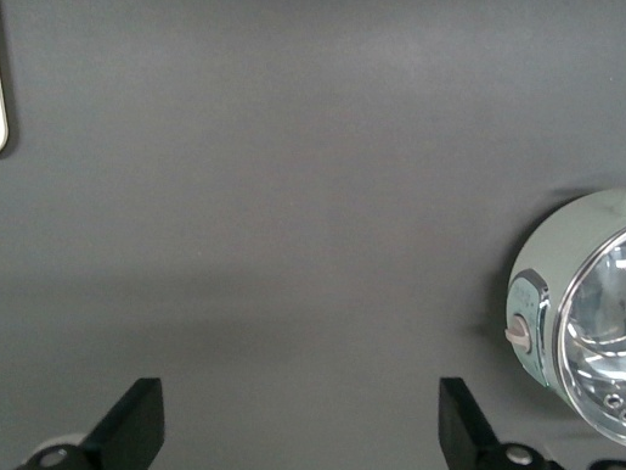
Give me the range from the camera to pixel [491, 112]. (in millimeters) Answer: 516 millimeters
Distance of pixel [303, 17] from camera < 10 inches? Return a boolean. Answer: false
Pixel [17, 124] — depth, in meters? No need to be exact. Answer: 0.54 meters
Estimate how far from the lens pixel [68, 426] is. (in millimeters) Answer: 616 millimeters
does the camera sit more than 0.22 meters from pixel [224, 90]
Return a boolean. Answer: true
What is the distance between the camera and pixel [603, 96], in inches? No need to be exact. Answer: 20 inches
